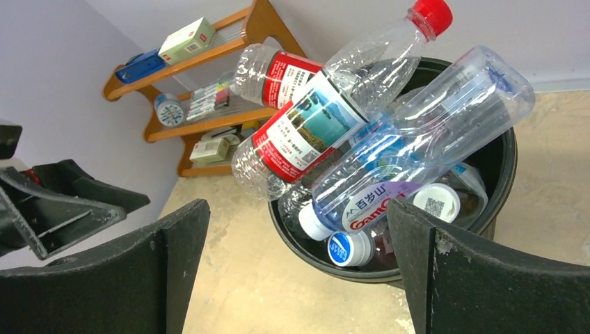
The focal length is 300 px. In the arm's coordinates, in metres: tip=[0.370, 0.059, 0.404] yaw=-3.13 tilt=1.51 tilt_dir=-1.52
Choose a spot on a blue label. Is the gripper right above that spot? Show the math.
Blue label: pixel (339, 243)
Where the gripper would land: (380, 267)
Offset right in the picture ≈ -0.027 m
Offset up in the picture ≈ 0.020 m
Picture right, in the arm's axes = (cos(yaw), sin(yaw)) = (cos(-3.13), sin(-3.13)) = (-1.000, -0.012)
Picture up, in the arm's axes = (-sin(yaw), cos(yaw)) = (0.012, -1.000)
Move = offset right × picture right + offset up × picture up = -0.027 × (-1.000, -0.012) + 0.020 × (0.012, -1.000) = (0.027, -0.020) m
Target = tip + move = (0.370, 0.059) + (0.027, -0.020) = (0.397, 0.039) m
Length of the move = √(0.027² + (-0.020)²) = 0.034 m
Lined up (within 0.02 m)? 0.034 ≥ 0.02, so no
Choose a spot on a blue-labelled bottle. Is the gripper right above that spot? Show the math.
Blue-labelled bottle: pixel (476, 100)
Where the gripper would land: (380, 267)
Offset right in the picture ≈ 0.098 m
Offset up in the picture ≈ 0.071 m
Picture right, in the arm's axes = (cos(yaw), sin(yaw)) = (cos(-3.13), sin(-3.13)) = (-1.000, -0.012)
Picture up, in the arm's axes = (-sin(yaw), cos(yaw)) = (0.012, -1.000)
Move = offset right × picture right + offset up × picture up = 0.098 × (-1.000, -0.012) + 0.071 × (0.012, -1.000) = (-0.097, -0.072) m
Target = tip + move = (0.370, 0.059) + (-0.097, -0.072) = (0.273, -0.013) m
Length of the move = √((-0.097)² + (-0.072)²) = 0.121 m
Lined up (within 0.02 m)? 0.121 ≥ 0.02, so no
